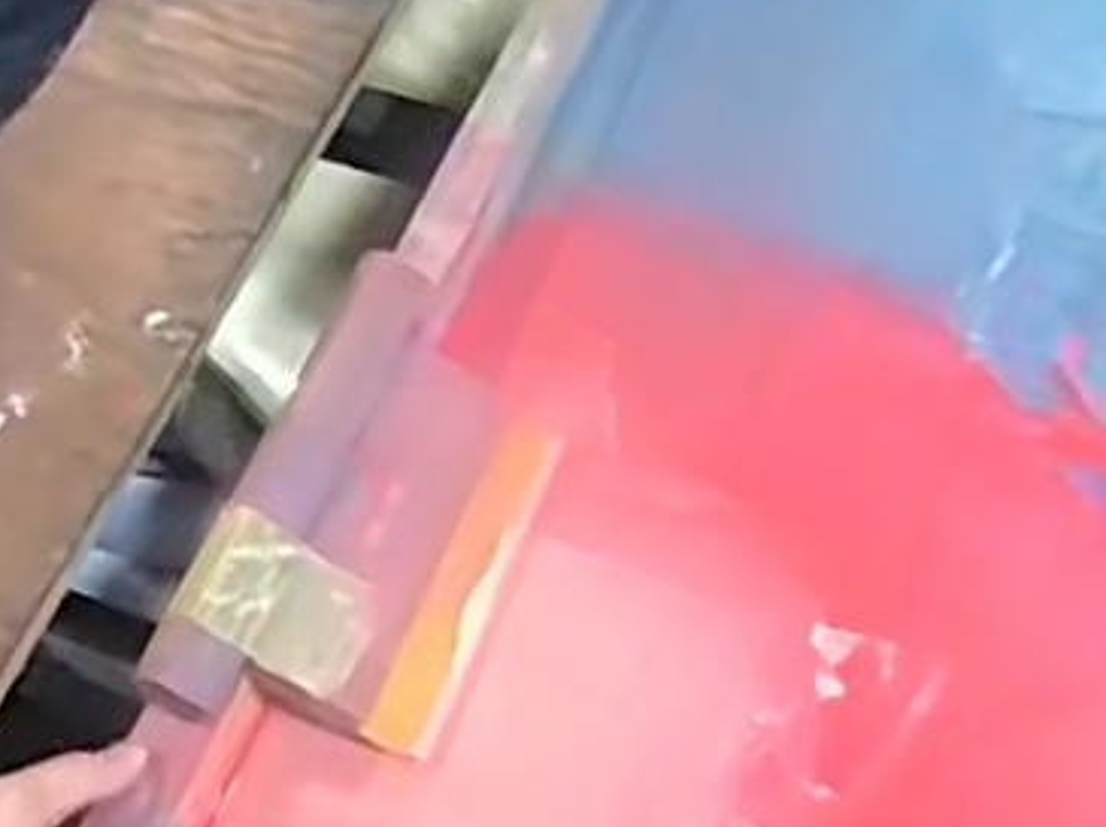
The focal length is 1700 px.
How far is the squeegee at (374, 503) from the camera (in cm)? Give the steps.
Edge pixels: (419, 269), (193, 718)
Actual size ≈ 19.7 cm
Apparent size = √((419 - 193)² + (718 - 269)²) = 503 px
Depth = focal length × actual size / apparent size = 1700 × 19.7 / 503 = 66.6 cm
